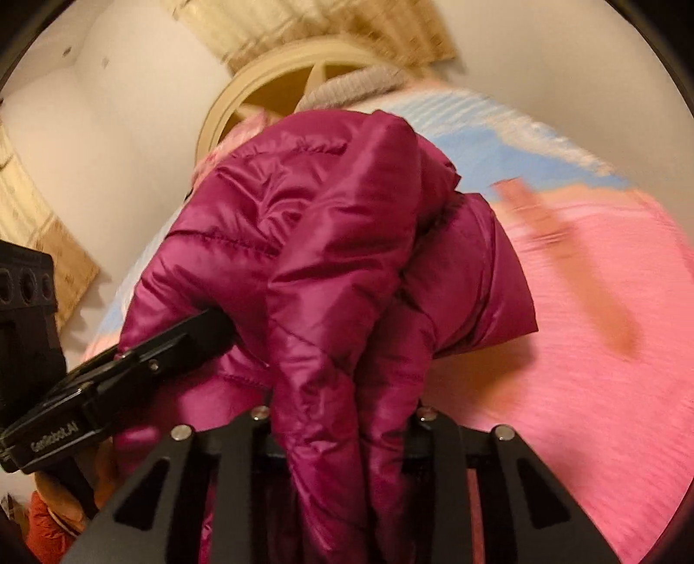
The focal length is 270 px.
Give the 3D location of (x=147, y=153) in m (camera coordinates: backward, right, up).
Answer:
(-1.435, -1.523, 1.117)

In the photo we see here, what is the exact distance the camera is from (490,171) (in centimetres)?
28.3

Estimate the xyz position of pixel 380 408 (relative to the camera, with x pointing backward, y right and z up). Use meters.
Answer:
(-0.074, 0.012, -0.035)

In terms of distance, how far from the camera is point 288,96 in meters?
1.279

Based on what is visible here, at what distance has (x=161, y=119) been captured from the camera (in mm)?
1277

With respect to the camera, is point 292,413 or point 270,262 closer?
point 292,413

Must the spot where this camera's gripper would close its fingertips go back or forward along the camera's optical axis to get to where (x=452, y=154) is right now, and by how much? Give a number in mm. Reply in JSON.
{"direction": "forward", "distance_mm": 219}

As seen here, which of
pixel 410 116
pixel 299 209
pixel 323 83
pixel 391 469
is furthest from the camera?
pixel 323 83

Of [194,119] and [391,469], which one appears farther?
[194,119]

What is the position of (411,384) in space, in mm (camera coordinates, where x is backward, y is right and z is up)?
(-80, 23, -29)

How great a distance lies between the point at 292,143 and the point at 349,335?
0.087 metres

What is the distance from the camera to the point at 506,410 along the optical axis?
119 millimetres

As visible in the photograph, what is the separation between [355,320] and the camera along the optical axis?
0.234 feet

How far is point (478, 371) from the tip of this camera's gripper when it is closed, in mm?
89

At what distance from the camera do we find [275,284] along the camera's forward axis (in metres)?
0.076

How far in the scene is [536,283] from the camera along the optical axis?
161mm

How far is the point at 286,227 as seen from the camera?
0.296ft

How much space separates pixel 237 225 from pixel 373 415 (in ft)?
0.277

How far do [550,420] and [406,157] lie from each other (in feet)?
0.493

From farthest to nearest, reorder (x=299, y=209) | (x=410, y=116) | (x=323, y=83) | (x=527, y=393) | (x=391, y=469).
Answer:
(x=323, y=83) → (x=410, y=116) → (x=527, y=393) → (x=299, y=209) → (x=391, y=469)

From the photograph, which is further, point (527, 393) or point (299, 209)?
point (527, 393)

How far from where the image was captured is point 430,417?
7.6 centimetres

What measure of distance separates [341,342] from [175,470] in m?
0.059

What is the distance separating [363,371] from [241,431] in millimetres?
43

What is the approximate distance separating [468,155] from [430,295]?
36.4 cm

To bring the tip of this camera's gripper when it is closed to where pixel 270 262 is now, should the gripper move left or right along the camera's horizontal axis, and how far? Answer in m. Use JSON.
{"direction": "left", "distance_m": 0.027}

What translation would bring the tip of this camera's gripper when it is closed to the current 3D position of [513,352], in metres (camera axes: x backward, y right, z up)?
(-0.011, 0.111, -0.001)
